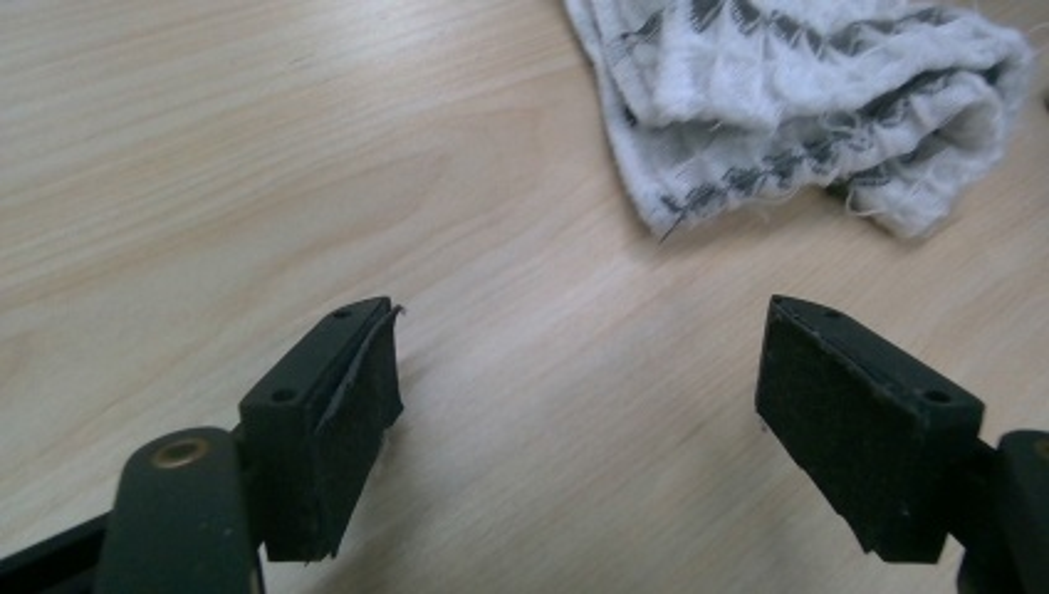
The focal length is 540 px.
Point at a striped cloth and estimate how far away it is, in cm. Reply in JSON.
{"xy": [805, 100], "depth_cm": 12.1}
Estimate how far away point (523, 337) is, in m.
0.12
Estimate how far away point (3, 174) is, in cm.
12.5
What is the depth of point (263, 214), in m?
0.13
